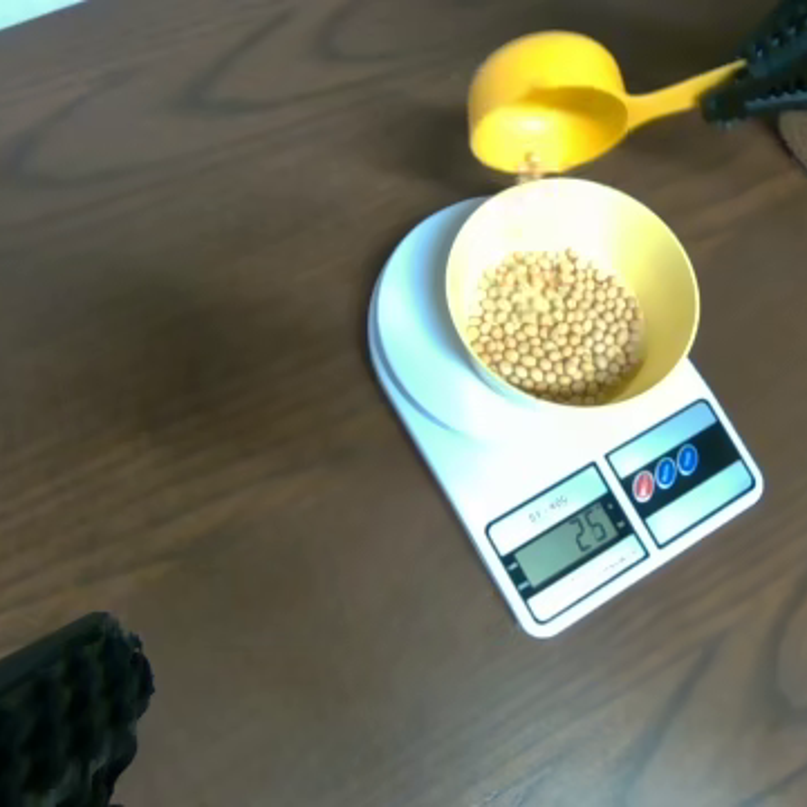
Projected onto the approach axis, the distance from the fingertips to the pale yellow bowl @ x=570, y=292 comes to 11.6 inches.
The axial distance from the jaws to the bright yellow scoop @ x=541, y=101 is 9.1 inches.
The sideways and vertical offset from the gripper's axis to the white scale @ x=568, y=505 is 1.5 inches to the right and 5.3 inches down.
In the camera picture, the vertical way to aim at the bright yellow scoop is up.
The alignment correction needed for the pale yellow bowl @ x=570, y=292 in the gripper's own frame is 1.6 inches to the right and 1.7 inches down.
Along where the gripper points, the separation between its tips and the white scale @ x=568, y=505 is 9.3 inches.
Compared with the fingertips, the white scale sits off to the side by 1.5 inches to the right.
